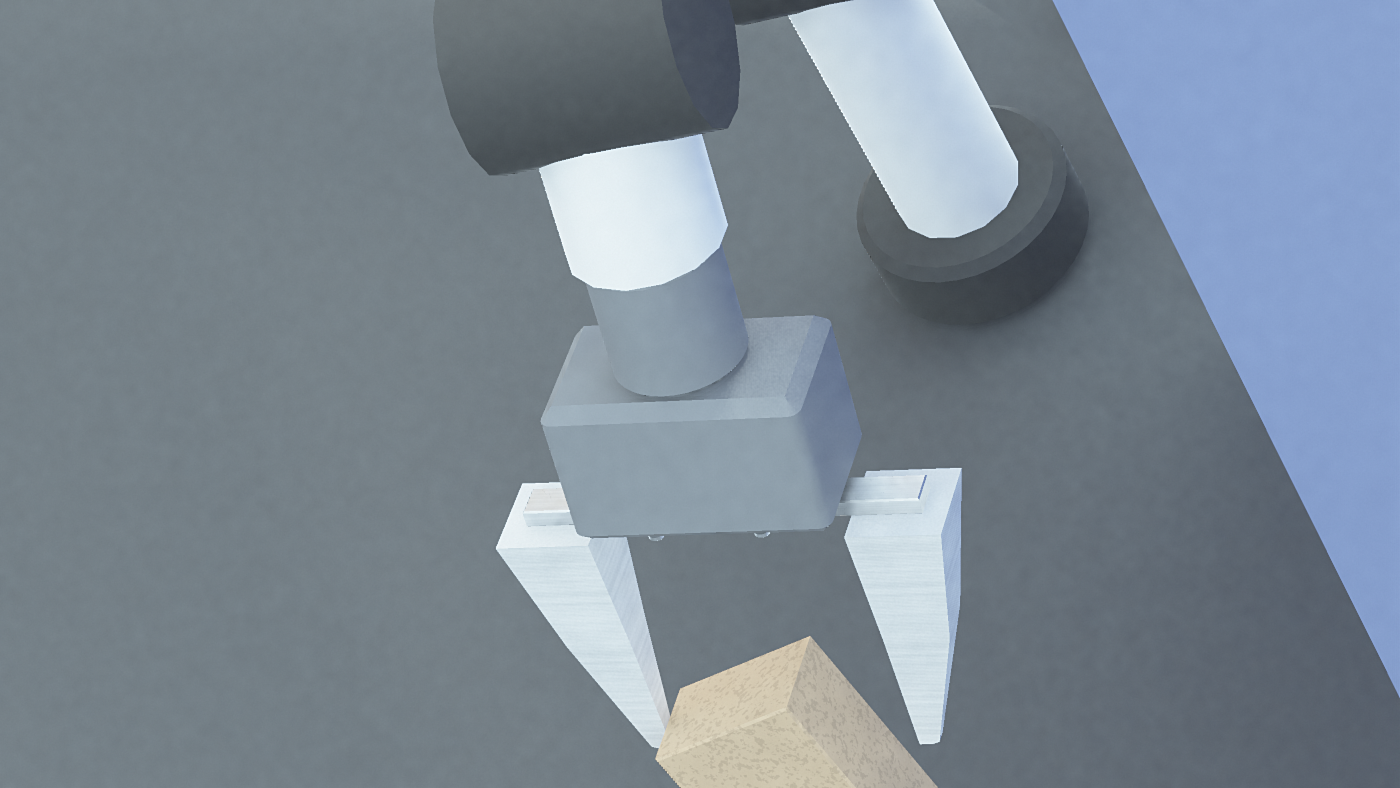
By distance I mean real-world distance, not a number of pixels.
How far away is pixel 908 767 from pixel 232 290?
54.3 centimetres

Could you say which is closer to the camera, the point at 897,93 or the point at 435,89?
the point at 897,93

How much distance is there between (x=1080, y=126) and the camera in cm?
196.8

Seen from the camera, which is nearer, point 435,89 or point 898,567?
point 898,567

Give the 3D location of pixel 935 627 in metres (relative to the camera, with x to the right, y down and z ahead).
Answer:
(0.072, 0.072, 1.568)

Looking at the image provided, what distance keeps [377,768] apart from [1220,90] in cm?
74.5

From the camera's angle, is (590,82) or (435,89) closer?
(590,82)

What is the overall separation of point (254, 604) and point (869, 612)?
26.1 cm

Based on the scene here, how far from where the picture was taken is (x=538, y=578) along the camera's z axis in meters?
1.59

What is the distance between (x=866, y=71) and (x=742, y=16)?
0.06 m

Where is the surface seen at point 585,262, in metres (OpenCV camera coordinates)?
(-0.033, -0.038, 1.493)

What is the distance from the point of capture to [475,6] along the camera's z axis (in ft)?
4.76

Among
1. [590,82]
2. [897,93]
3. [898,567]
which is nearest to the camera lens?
[590,82]

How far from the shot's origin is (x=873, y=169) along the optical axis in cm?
194.7

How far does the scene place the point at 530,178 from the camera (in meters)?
2.06

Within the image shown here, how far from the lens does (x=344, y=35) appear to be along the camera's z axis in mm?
2152

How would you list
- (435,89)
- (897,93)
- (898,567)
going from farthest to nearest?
(435,89), (897,93), (898,567)

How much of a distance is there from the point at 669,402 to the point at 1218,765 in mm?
337

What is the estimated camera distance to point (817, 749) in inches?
63.02

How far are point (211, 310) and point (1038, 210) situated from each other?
37.4 cm

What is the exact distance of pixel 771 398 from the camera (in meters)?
1.51

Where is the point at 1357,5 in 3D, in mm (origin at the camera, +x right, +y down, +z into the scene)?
(158, -93, 1229)

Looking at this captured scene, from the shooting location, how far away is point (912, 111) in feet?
6.09
